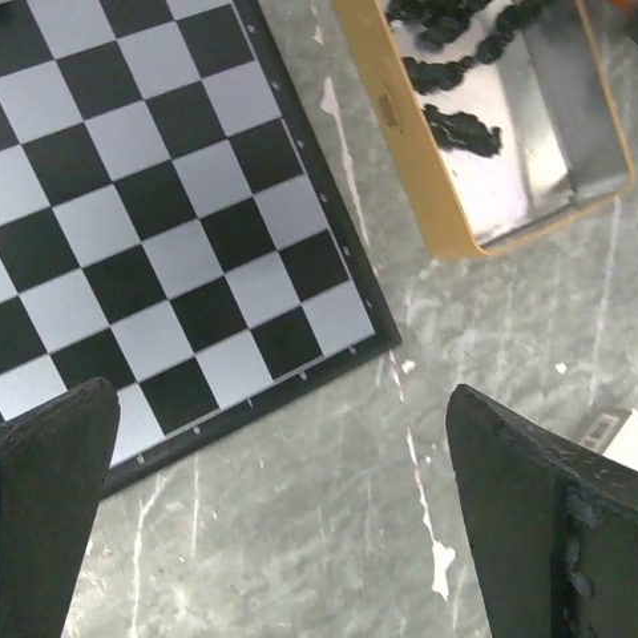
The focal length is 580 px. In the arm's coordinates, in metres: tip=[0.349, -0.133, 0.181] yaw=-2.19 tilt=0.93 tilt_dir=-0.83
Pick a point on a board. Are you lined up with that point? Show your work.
Board: at (44, 213)
Where the gripper would land if it went straight down: (209, 358)
Offset right in the image ≈ -0.081 m
Offset up in the image ≈ 0.070 m
Image right, in the arm's axes = (cos(yaw), sin(yaw)) = (cos(-2.19), sin(-2.19)) = (-0.580, -0.814)
Image up, in the arm's axes = (-sin(yaw), cos(yaw)) = (0.814, -0.580)
Move = offset right * image right + offset up * image up = -0.081 * (-0.580, -0.814) + 0.070 * (0.814, -0.580) = (0.104, 0.025) m
New position = tip + move = (0.349, -0.133) + (0.104, 0.025) = (0.453, -0.108) m
Length of the move = sqrt(0.104^2 + 0.025^2) = 0.107 m
Lined up (within 0.02 m)? 0.107 >= 0.02, so no
